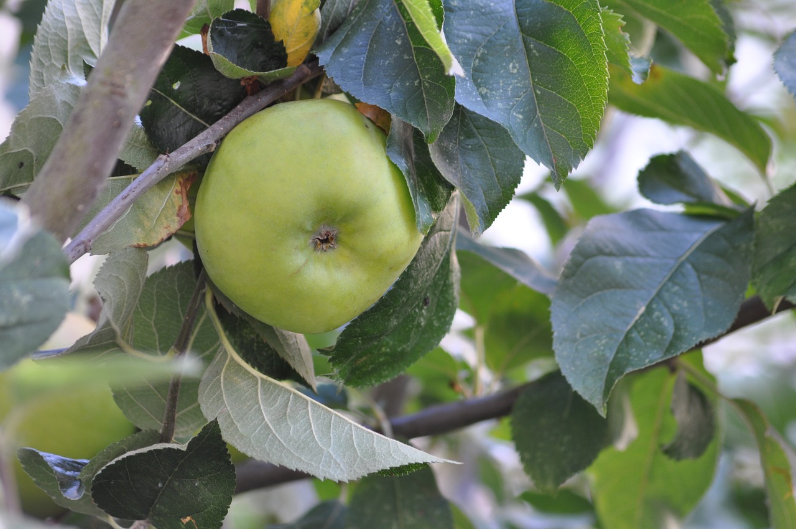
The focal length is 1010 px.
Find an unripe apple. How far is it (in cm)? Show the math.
Location: (304, 216)
Edge pixels: (304, 101), (304, 332)
Apparent span = 332 - 101 = 231 px
Actual span: about 6.6 cm
Distance = focal length * actual span / apparent span = 1010 * 6.6 / 231 = 28.9 cm
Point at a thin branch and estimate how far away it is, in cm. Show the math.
Location: (184, 158)
Edge pixels: (64, 251), (315, 62)
Apparent span = sqrt((315 - 64)^2 + (251 - 62)^2) = 314 px
Actual span: about 8.6 cm
Distance = focal length * actual span / apparent span = 1010 * 8.6 / 314 = 27.7 cm
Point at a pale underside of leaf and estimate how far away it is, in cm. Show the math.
Location: (295, 426)
Edge pixels: (199, 388), (440, 462)
Apparent span = sqrt((440 - 199)^2 + (462 - 388)^2) = 252 px
Actual span: about 7.3 cm
Distance = focal length * actual span / apparent span = 1010 * 7.3 / 252 = 29.3 cm
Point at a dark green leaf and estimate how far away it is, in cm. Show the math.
Location: (645, 292)
Edge pixels: (556, 356), (751, 219)
Apparent span = sqrt((751 - 556)^2 + (356 - 219)^2) = 238 px
Actual span: about 9.3 cm
Distance = focal length * actual span / apparent span = 1010 * 9.3 / 238 = 39.5 cm
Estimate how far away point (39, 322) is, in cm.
22.8
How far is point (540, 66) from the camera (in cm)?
31.2
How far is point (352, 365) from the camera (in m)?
0.34
